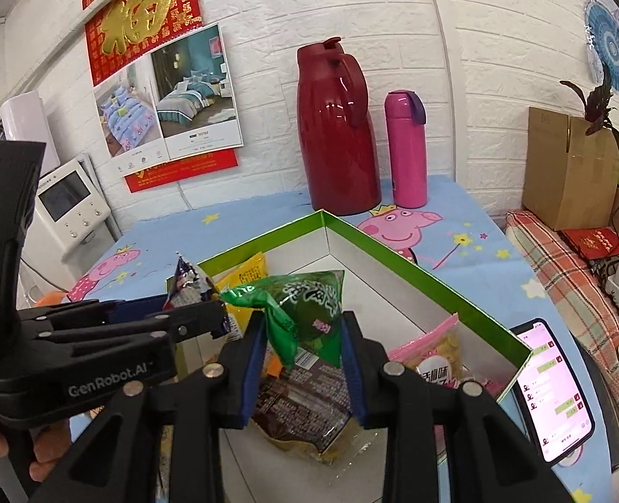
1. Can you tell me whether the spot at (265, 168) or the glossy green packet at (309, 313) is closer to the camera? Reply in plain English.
Between the spot at (265, 168) and the glossy green packet at (309, 313), the lens is nearest to the glossy green packet at (309, 313).
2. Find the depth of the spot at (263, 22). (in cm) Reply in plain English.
The camera sees the spot at (263, 22) at a depth of 38.3 cm.
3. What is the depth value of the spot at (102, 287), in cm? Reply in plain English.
From where the picture was taken, the spot at (102, 287) is about 42.2 cm away.
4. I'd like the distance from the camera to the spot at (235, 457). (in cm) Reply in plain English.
From the lens, the spot at (235, 457) is about 16.1 cm away.
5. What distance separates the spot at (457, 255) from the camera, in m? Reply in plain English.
The camera sees the spot at (457, 255) at a depth of 0.314 m.
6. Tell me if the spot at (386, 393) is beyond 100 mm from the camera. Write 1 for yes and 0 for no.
0
